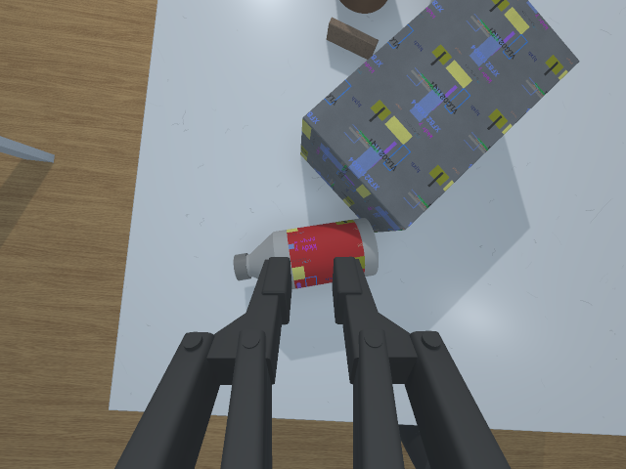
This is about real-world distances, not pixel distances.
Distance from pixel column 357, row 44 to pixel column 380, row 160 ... 8 inches
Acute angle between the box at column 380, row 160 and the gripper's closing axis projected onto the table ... 43 degrees
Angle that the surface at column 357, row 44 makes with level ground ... 90 degrees
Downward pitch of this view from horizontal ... 86 degrees
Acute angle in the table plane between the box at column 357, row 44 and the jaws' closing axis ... 23 degrees
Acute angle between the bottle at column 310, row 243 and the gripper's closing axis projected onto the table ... 9 degrees
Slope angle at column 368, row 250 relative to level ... 3 degrees
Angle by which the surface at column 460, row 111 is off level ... 0 degrees
